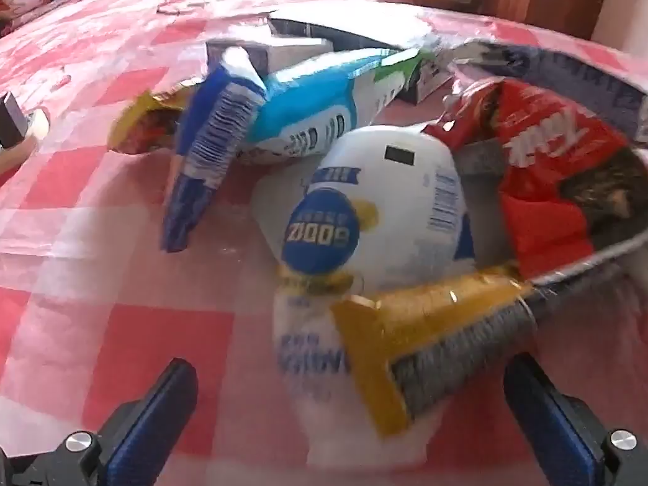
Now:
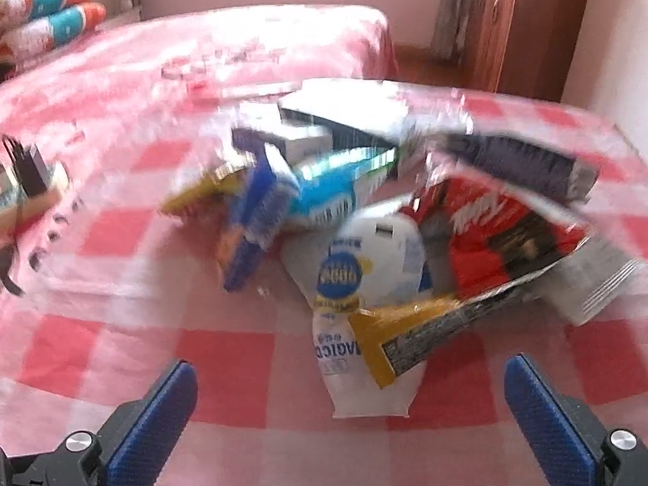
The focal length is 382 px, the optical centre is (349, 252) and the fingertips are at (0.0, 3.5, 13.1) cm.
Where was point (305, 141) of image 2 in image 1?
[293, 48]
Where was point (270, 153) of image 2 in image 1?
[231, 52]
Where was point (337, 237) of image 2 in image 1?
[321, 167]
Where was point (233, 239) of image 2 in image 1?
[173, 175]
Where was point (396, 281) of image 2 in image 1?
[418, 242]
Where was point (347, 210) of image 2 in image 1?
[342, 130]
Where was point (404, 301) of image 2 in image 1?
[430, 279]
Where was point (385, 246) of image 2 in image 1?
[400, 182]
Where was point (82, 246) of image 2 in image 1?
[26, 197]
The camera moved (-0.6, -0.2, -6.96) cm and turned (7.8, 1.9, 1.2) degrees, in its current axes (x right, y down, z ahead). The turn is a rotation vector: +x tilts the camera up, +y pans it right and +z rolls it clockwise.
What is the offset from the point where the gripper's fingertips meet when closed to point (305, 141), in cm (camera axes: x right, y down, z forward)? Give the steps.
In image 1: (293, 48)
Lens distortion: too large to triangulate
Depth by eye ~ 27.5 cm
Right of the camera ~ -3.3 cm
Down from the camera ~ -8.3 cm
From the fingertips = (right, down, depth) - fingertips = (-3.3, -8.3, 27.5) - (0.0, 3.5, 13.1) = (-3.3, -11.8, 14.4) cm
Is that point where the fingertips would close? no
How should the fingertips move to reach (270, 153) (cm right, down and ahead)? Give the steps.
In image 1: (231, 52)
Lens distortion: too large to triangulate
Depth by eye ~ 19.9 cm
Right of the camera ~ -4.3 cm
Down from the camera ~ -5.4 cm
From the fingertips = (right, down, depth) - fingertips = (-4.3, -5.4, 19.9) - (0.0, 3.5, 13.1) = (-4.3, -8.9, 6.8) cm
Is that point where the fingertips would close? no
